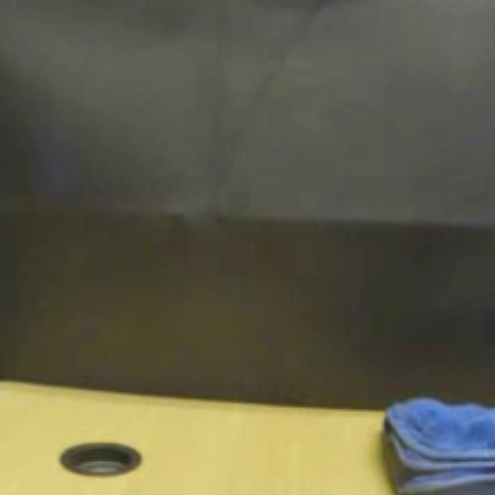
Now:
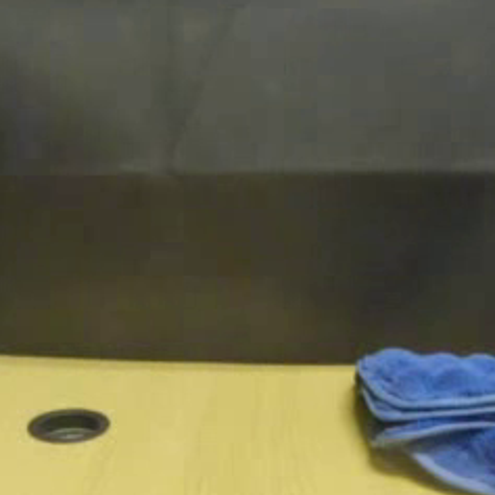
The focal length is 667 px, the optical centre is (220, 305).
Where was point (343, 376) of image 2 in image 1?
[372, 423]
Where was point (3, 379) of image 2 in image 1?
[35, 409]
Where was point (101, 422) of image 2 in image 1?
[132, 457]
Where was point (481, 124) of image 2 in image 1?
out of view
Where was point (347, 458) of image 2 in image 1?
out of view
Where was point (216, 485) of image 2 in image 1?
out of view
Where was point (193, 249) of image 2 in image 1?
[231, 289]
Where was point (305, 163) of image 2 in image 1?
[347, 210]
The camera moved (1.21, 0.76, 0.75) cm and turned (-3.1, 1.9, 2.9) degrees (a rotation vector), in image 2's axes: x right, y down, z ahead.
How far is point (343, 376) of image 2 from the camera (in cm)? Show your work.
In image 1: (372, 423)
Lens distortion: too large to triangulate
Depth ≈ 57.5 cm
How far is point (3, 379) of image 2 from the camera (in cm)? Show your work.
In image 1: (35, 409)
Lens distortion: too large to triangulate
Depth ≈ 56.4 cm
